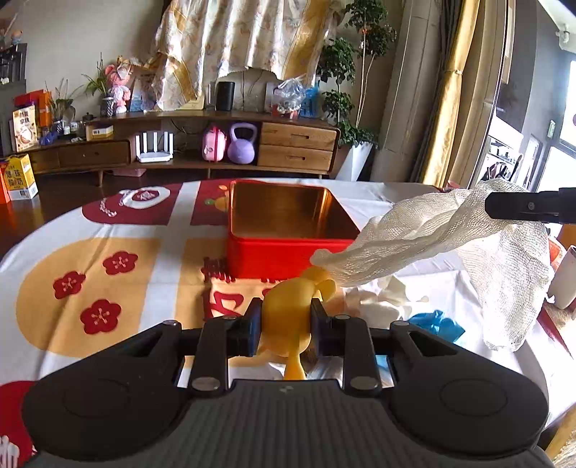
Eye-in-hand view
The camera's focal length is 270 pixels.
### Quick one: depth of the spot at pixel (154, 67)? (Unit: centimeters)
135.0 cm

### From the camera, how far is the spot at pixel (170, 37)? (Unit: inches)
47.0 in

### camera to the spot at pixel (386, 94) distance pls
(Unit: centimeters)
168.4 cm

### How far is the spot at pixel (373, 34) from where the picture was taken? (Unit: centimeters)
135.5 cm

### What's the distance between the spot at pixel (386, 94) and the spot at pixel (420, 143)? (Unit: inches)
17.6 in

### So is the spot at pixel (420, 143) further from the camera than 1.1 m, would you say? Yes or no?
Yes

